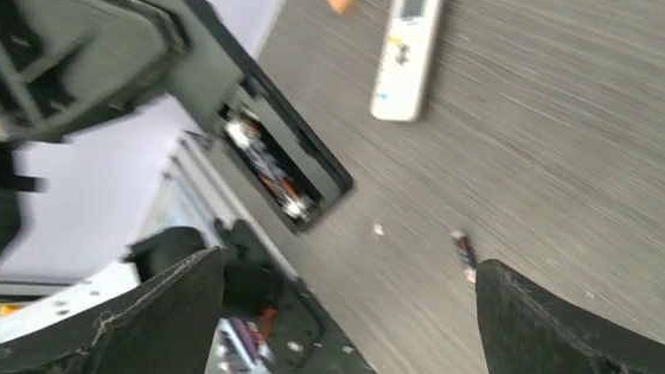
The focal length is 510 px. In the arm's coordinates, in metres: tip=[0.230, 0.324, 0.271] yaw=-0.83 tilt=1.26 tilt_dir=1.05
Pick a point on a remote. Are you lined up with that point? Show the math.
Remote: at (415, 11)
Where the gripper would land if lowered vertically: (616, 309)
Gap right in the image: about -0.132 m
Gap up in the image: about 0.267 m
Image right, in the arm's axes = (cos(yaw), sin(yaw)) = (cos(-0.83), sin(-0.83)) = (0.675, -0.738)
Image up, in the arm's axes = (-sin(yaw), cos(yaw)) = (0.738, 0.675)
Move = gap right * image right + gap up * image up = -0.132 * (0.675, -0.738) + 0.267 * (0.738, 0.675) = (0.108, 0.278) m
Target = tip + move = (0.230, 0.324) + (0.108, 0.278) = (0.338, 0.602) m
Distance to move = sqrt(0.108^2 + 0.278^2) = 0.298 m
Lined up (within 0.02 m)? 0.298 >= 0.02, so no
